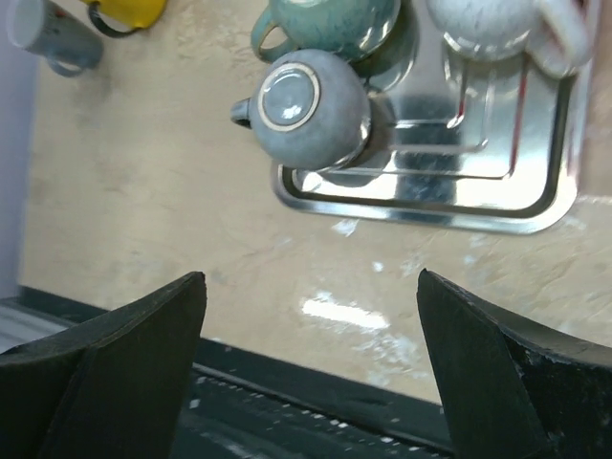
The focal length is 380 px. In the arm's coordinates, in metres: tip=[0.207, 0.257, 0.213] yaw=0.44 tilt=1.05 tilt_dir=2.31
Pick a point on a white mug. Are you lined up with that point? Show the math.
White mug: pixel (483, 29)
Where the gripper would land if lowered straight down: (417, 276)
Gap right in the image ≈ 0.064 m
Gap up in the image ≈ 0.161 m
Image right, in the arm's axes = (cos(yaw), sin(yaw)) = (cos(0.44), sin(0.44)) = (0.905, 0.426)
Image up, in the arm's axes = (-sin(yaw), cos(yaw)) = (-0.426, 0.905)
Move = gap right × image right + gap up × image up = 0.064 × (0.905, 0.426) + 0.161 × (-0.426, 0.905) = (-0.011, 0.173) m
Goal = tip + move = (0.207, 0.257) + (-0.011, 0.173) = (0.196, 0.430) m
Distance to move = √((-0.011)² + 0.173²) = 0.173 m
Lined up (within 0.02 m)? 0.173 ≥ 0.02, so no
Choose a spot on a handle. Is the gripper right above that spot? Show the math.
Handle: pixel (266, 24)
Where the gripper would land if lowered straight down: (417, 276)
Gap right in the image ≈ -0.105 m
Gap up in the image ≈ 0.215 m
Image right, in the arm's axes = (cos(yaw), sin(yaw)) = (cos(0.44), sin(0.44)) = (0.905, 0.426)
Image up, in the arm's axes = (-sin(yaw), cos(yaw)) = (-0.426, 0.905)
Move = gap right × image right + gap up × image up = -0.105 × (0.905, 0.426) + 0.215 × (-0.426, 0.905) = (-0.187, 0.150) m
Goal = tip + move = (0.207, 0.257) + (-0.187, 0.150) = (0.020, 0.407) m
Distance to move = √((-0.187)² + 0.150²) = 0.240 m
Lined up (within 0.02 m)? 0.240 ≥ 0.02, so no
